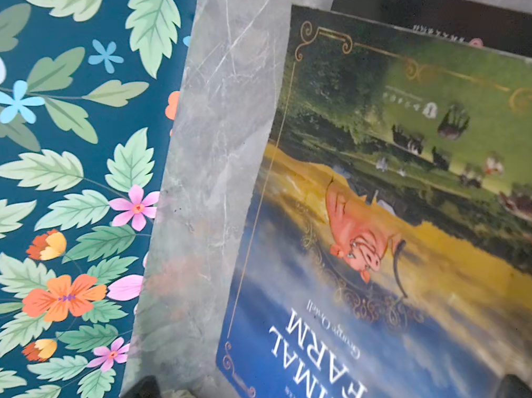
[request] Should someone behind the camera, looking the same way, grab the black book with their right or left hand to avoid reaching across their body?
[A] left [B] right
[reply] B
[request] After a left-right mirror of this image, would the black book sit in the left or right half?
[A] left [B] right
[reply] A
